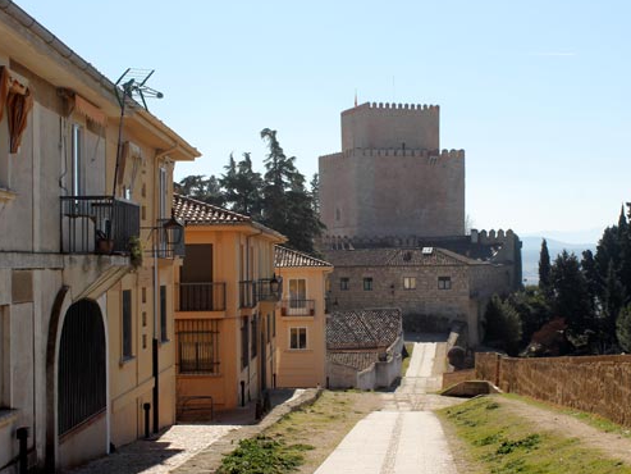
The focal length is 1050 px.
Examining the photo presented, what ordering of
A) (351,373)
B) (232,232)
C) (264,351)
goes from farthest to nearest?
(351,373)
(264,351)
(232,232)

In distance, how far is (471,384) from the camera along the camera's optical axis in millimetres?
36216

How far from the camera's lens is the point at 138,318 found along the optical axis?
63.9 feet

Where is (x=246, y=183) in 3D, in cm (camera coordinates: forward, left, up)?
(6340, 417, 321)

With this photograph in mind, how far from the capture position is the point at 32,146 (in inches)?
500

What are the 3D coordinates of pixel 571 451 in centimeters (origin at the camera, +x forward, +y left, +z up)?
(1444, -352, -294)

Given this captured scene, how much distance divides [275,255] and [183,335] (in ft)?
48.7

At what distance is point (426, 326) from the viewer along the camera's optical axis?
72.3 meters

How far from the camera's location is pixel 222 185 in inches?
2502

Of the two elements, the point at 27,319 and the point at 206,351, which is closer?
the point at 27,319

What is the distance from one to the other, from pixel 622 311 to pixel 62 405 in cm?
5129

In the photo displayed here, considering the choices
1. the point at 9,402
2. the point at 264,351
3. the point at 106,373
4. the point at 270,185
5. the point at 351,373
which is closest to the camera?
the point at 9,402

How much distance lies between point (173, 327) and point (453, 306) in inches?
1967

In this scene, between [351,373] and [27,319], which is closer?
[27,319]

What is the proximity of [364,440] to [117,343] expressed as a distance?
585 centimetres

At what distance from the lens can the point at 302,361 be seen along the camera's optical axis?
137ft

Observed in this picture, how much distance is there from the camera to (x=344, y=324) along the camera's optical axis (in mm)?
54895

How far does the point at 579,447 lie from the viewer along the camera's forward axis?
575 inches

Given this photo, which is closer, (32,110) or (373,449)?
(32,110)

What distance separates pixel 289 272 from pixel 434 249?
123ft

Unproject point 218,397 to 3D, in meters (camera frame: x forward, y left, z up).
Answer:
(27.46, 2.53, -4.18)

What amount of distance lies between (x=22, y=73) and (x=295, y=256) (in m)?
30.3

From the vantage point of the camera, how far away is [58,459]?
13531mm
